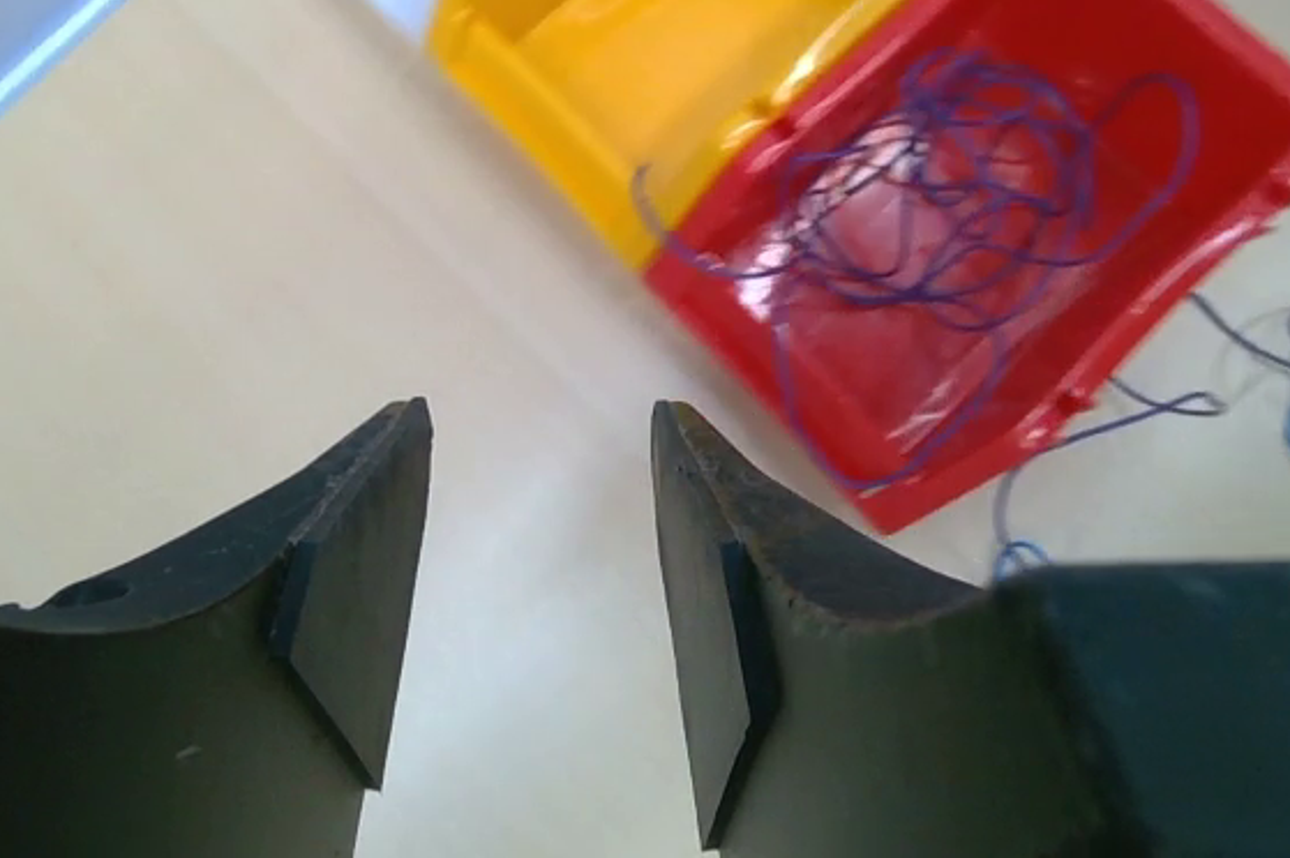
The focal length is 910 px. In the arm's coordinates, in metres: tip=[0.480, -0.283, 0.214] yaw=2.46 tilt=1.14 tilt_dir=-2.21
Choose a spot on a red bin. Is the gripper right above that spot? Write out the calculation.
Red bin: at (1217, 49)
Going straight down, the gripper lands at: (613, 489)
Offset right in the image ≈ 0.188 m
Offset up in the image ≈ 0.120 m
Image right, in the arm's axes = (cos(yaw), sin(yaw)) = (cos(2.46), sin(2.46)) = (-0.777, 0.630)
Image up, in the arm's axes = (-sin(yaw), cos(yaw)) = (-0.630, -0.777)
Move = offset right × image right + offset up × image up = 0.188 × (-0.777, 0.630) + 0.120 × (-0.630, -0.777) = (-0.222, 0.025) m
Goal = tip + move = (0.480, -0.283) + (-0.222, 0.025) = (0.258, -0.258) m
Distance to move = √((-0.222)² + 0.025²) = 0.223 m
Lined up (within 0.02 m)? 0.223 ≥ 0.02, so no
